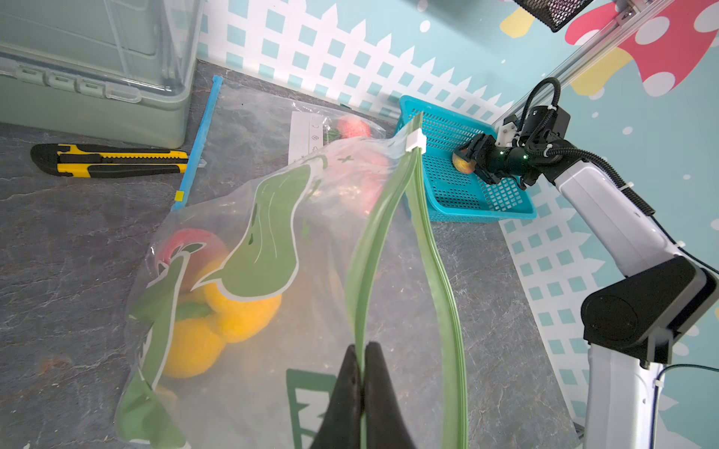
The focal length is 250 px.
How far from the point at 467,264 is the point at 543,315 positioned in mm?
279

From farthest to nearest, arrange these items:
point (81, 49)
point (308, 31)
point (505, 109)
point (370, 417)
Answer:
1. point (505, 109)
2. point (308, 31)
3. point (81, 49)
4. point (370, 417)

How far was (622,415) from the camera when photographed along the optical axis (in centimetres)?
29.8

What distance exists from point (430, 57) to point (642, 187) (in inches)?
20.04

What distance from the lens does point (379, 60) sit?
1.811 ft

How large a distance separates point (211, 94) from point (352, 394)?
50.3 cm

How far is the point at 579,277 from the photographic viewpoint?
0.591m

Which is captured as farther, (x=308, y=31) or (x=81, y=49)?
(x=308, y=31)

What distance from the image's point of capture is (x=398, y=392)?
1.233ft

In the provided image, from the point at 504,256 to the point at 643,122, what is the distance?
37.6 centimetres

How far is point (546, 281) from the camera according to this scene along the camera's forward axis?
2.133ft

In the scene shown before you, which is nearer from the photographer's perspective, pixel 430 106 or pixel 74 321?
pixel 74 321

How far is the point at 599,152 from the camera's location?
582 millimetres

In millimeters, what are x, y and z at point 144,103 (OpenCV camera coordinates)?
(-235, -115, 271)

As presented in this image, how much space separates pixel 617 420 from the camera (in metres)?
0.301

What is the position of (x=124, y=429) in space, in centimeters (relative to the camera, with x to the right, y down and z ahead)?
(-21.6, 18.0, 22.8)

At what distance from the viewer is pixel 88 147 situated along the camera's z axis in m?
0.305

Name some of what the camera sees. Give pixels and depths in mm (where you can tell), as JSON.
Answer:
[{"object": "yellow-and-black utility knife", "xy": [108, 159], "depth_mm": 309}, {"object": "clear zip-top bag", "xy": [252, 252]}, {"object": "blue zipper strip", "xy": [199, 139], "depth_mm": 382}, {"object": "white slider", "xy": [415, 141]}]
